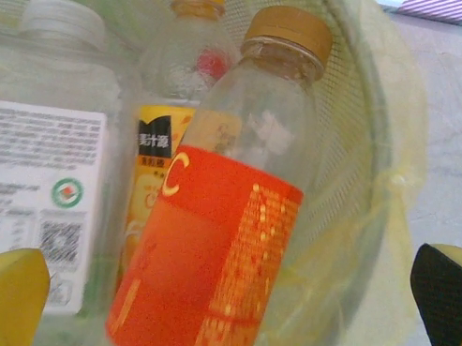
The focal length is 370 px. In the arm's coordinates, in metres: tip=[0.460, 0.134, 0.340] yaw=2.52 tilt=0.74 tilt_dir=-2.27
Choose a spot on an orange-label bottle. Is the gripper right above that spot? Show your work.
Orange-label bottle: pixel (198, 280)
Going straight down, the gripper lands at: (223, 257)
Gap right in the image ≈ -0.008 m
Gap up in the image ≈ -0.007 m
Image right, in the arm's axes = (cos(yaw), sin(yaw)) = (cos(2.52), sin(2.52)) = (-0.813, 0.582)
Image up, in the arm's axes = (-sin(yaw), cos(yaw)) = (-0.582, -0.813)
Move = gap right · image right + gap up · image up = -0.008 · (-0.813, 0.582) + (-0.007) · (-0.582, -0.813) = (0.011, 0.001) m
New position = tip + move = (0.460, 0.134) + (0.011, 0.001) = (0.471, 0.135) m
Length of the move = √(0.011² + 0.001²) = 0.011 m
Lined up (within 0.02 m)? 0.011 < 0.02, so yes
